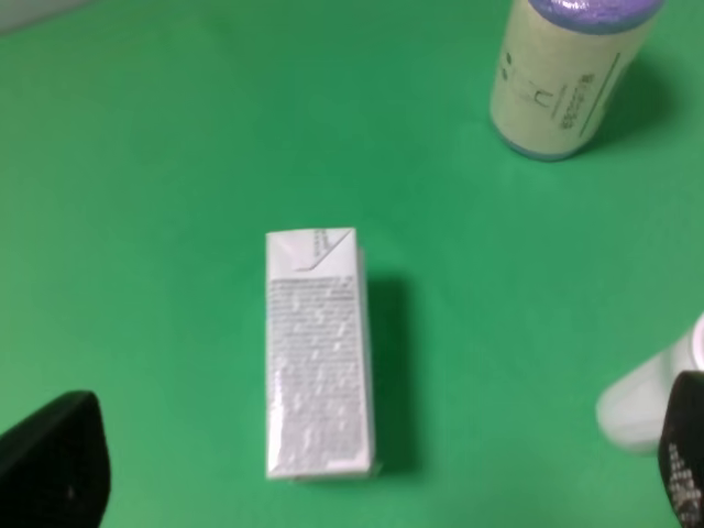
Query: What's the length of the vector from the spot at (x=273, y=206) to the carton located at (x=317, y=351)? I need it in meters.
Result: 0.128 meters
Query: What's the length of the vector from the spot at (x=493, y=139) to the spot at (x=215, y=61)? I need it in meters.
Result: 0.180 meters
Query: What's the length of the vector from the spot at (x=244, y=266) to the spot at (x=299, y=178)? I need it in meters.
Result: 0.062 meters
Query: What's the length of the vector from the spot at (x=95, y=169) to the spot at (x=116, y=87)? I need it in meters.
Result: 0.059 meters
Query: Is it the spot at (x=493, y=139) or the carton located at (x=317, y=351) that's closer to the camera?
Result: the carton located at (x=317, y=351)
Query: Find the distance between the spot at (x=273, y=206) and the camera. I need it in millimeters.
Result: 382 millimeters
